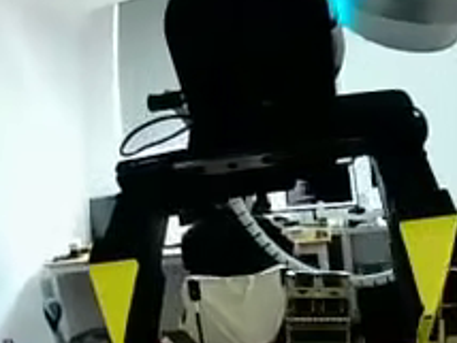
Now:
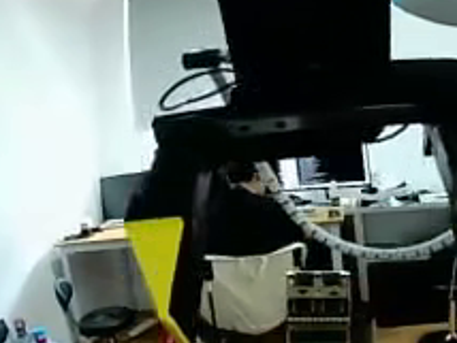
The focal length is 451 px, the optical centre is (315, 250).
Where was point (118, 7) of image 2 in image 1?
[107, 28]
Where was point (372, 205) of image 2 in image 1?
[360, 225]
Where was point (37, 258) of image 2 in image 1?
[26, 279]
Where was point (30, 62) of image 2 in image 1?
[20, 82]
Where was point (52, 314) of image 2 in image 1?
[41, 334]
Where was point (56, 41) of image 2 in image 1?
[46, 61]
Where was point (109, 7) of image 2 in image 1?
[99, 28]
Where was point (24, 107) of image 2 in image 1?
[13, 127]
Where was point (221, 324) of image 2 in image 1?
out of view
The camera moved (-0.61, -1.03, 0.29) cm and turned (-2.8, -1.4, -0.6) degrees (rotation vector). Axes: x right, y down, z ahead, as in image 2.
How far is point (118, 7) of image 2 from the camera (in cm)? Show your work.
Match in image 1: (107, 28)
Lens distortion: too large to triangulate
Depth by eye ~ 283.6 cm
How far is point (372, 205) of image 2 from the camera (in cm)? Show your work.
Match in image 1: (360, 225)
Lens distortion: small
Without the rotation = (360, 225) rotated by (2.8, 1.4, 0.6) degrees = (372, 203)
Parallax in y = 203 - 205 = -2 px, too small to triangulate
Depth by eye ~ 244.6 cm
